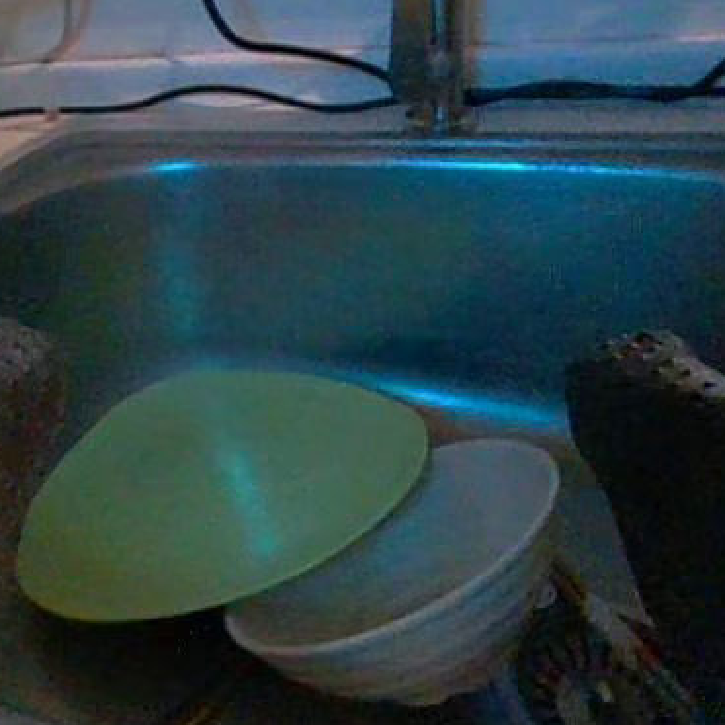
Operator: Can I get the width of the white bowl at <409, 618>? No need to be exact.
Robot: 8 centimeters.
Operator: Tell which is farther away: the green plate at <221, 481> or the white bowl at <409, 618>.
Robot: The green plate.
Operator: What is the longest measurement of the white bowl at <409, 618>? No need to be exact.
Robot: 12 centimeters.
